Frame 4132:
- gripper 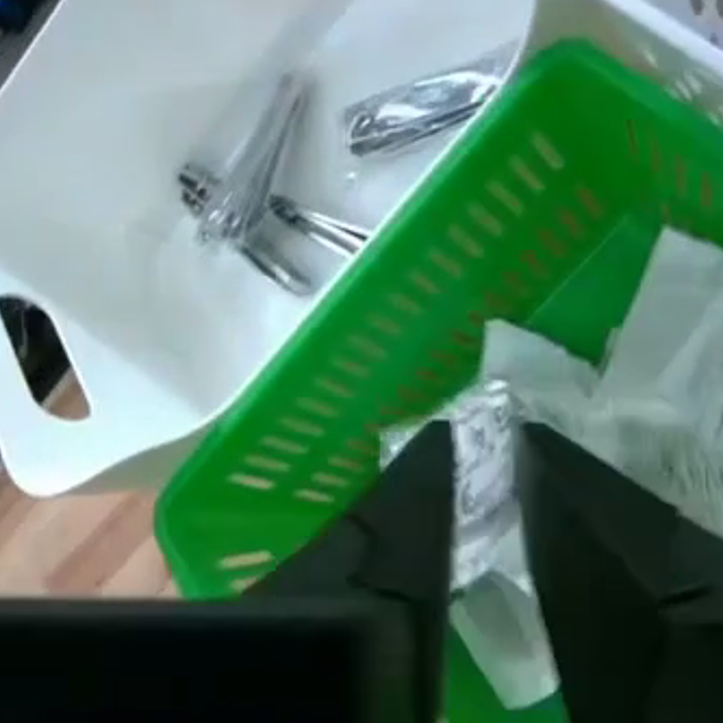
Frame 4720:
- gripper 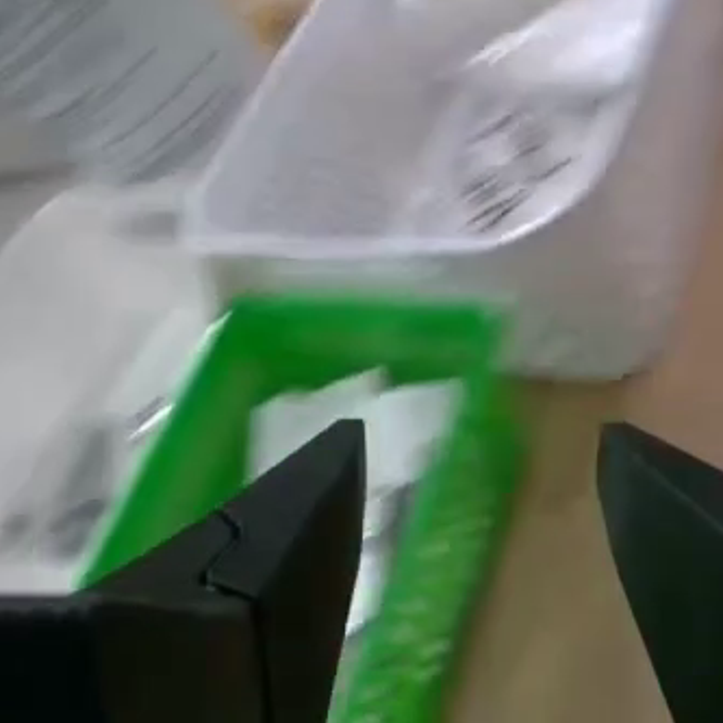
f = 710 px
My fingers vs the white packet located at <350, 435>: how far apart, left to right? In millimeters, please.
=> left by 20 millimetres
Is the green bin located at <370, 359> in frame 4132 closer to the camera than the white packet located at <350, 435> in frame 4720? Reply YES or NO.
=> NO
